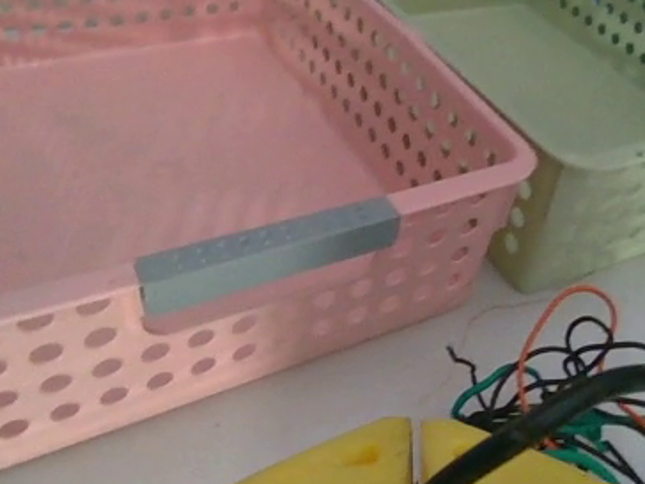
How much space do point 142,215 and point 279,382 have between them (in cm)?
11.1

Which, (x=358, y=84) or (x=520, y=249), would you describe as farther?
(x=358, y=84)

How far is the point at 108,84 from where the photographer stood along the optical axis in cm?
41.4

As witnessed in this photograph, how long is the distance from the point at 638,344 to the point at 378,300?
0.368ft

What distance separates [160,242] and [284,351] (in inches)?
3.60

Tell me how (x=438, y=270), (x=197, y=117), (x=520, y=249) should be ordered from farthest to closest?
(x=197, y=117) > (x=520, y=249) > (x=438, y=270)

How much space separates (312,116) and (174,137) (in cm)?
7.7

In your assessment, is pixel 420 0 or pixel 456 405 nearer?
pixel 456 405

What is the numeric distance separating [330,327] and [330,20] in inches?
7.27

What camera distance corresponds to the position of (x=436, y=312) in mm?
293

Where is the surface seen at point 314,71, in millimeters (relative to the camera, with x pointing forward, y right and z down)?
(401, -4, -98)

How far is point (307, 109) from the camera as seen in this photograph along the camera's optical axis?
15.97 inches

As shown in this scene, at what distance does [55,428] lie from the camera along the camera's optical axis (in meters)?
0.236

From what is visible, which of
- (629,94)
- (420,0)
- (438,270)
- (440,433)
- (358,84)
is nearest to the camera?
(440,433)

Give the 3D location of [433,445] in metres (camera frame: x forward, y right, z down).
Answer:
(0.082, 0.013, 0.024)

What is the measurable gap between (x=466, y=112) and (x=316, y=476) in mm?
220

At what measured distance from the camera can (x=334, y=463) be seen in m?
0.080

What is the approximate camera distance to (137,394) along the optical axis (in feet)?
0.791

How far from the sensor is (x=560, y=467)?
7.5cm

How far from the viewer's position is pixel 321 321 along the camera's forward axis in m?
0.257

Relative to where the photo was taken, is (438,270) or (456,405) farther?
(438,270)

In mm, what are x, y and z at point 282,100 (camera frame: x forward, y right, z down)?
(411, -23, -83)

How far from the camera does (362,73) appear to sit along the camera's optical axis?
35.1cm
